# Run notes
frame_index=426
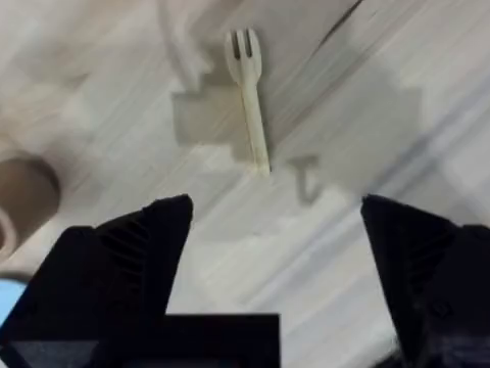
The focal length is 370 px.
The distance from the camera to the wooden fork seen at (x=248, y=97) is 28 cm.
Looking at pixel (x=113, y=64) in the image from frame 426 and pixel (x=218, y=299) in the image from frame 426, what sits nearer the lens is pixel (x=113, y=64) in the image from frame 426.
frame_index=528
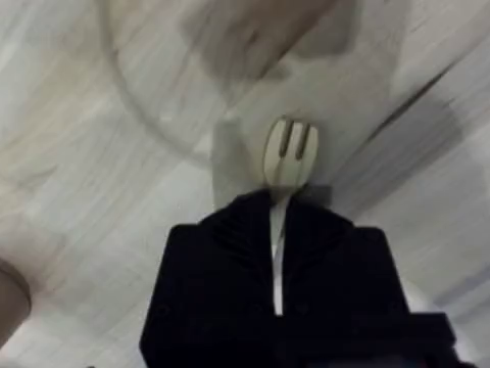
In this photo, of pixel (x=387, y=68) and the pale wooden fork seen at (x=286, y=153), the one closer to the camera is pixel (x=387, y=68).
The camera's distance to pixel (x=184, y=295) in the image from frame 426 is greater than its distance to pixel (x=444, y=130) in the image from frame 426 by 7 cm.
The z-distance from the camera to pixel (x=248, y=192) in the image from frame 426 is 31 cm.
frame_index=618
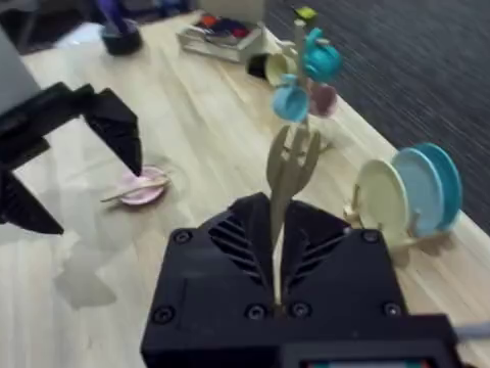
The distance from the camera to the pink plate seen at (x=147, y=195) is 60 cm.
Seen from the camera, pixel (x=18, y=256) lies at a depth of 56 cm.
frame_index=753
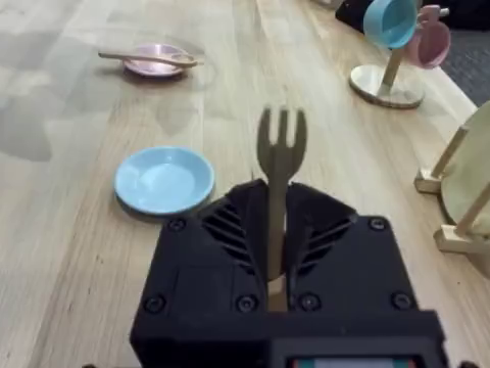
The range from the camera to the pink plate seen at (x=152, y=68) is 46 cm.
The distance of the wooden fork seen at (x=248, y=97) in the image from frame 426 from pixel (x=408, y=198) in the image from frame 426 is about 16 cm.
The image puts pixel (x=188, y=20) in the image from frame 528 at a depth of 17 cm.
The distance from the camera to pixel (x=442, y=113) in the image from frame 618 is 188 cm.
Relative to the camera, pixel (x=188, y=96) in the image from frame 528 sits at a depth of 19 cm.
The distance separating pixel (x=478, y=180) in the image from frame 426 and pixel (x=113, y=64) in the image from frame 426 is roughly 30 cm.
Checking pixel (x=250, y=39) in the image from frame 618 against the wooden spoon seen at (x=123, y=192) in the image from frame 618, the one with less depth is the wooden spoon seen at (x=123, y=192) in the image from frame 618.
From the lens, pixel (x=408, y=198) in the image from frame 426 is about 31 cm away.
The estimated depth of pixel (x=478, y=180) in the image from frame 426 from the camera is 30 cm.
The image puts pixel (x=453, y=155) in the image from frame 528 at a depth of 18 cm.
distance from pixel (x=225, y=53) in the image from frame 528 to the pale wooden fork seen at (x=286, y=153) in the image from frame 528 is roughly 6 cm
